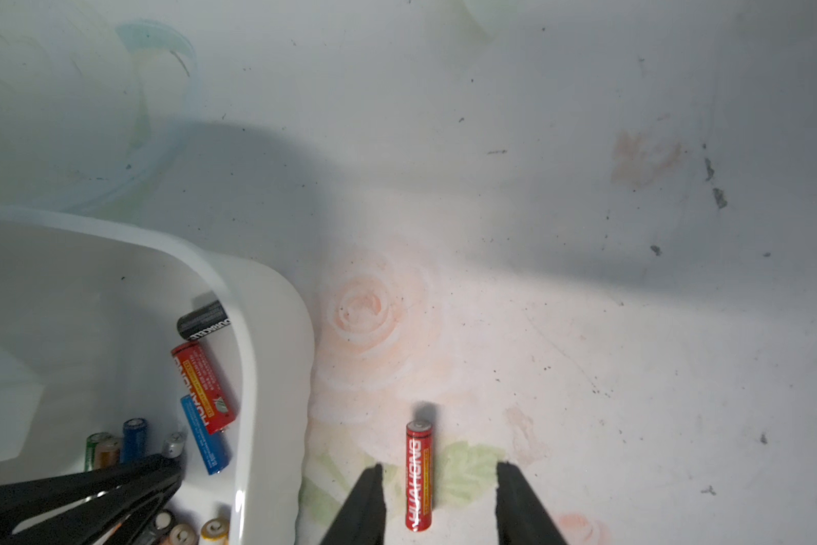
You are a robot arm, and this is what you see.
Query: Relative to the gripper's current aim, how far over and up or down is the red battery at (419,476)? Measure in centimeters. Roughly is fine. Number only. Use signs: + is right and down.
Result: (+0, +7)
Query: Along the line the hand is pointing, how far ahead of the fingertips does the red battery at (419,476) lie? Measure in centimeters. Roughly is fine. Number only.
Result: 5
